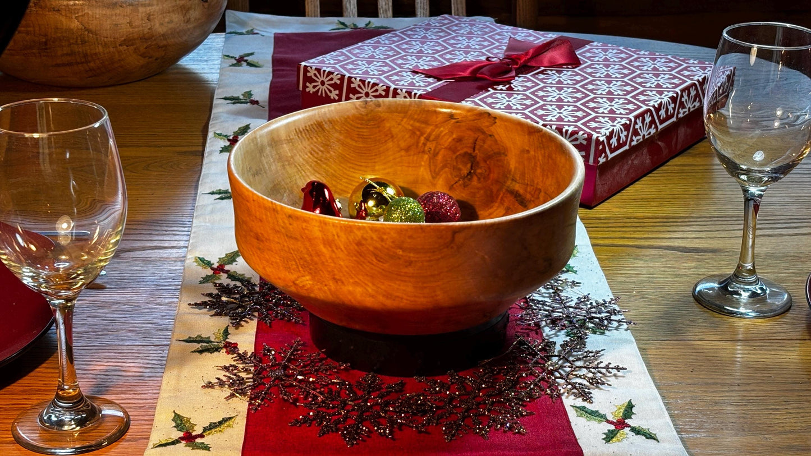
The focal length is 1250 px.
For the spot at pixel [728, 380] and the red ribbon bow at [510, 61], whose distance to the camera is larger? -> My answer is the red ribbon bow at [510, 61].
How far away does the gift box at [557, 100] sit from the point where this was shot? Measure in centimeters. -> The depth is 117.1 centimetres.
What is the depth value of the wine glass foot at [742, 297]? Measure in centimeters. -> Maybe 94.5 centimetres.
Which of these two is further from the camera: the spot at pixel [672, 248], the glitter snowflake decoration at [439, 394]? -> I'd go with the spot at pixel [672, 248].
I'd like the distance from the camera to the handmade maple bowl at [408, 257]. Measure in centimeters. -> Close to 75.2 centimetres.
